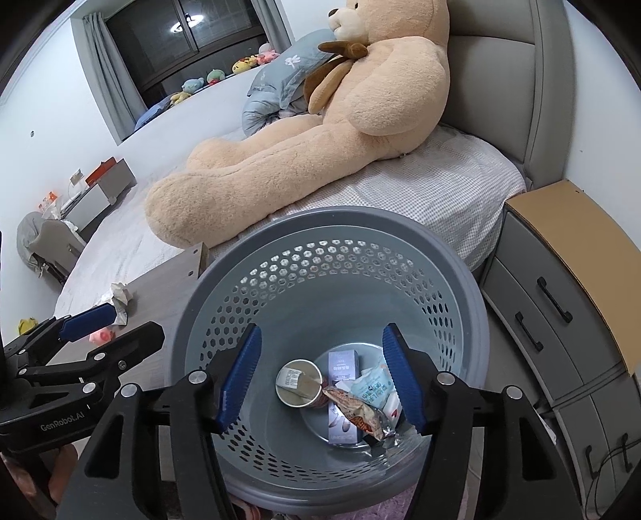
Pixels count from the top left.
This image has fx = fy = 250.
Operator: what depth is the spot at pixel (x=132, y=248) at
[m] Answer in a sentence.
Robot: Along the camera's viewing axis, the spot at pixel (x=132, y=248) is 0.66 m out.
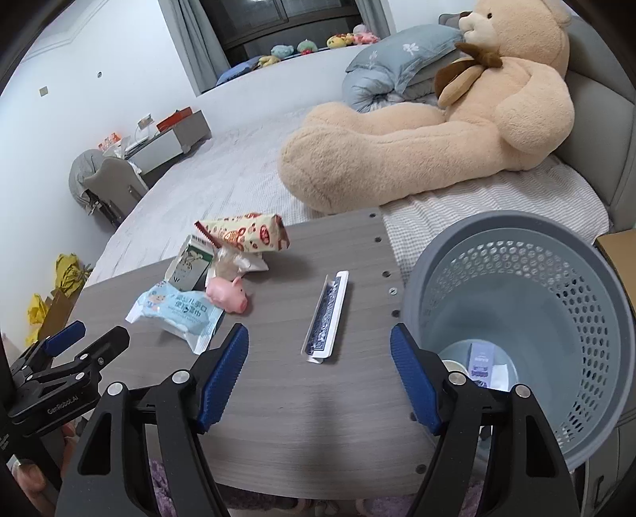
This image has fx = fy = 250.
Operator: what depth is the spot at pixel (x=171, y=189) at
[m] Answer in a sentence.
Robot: Along the camera's viewing axis, the spot at pixel (x=171, y=189) is 0.96 m out.
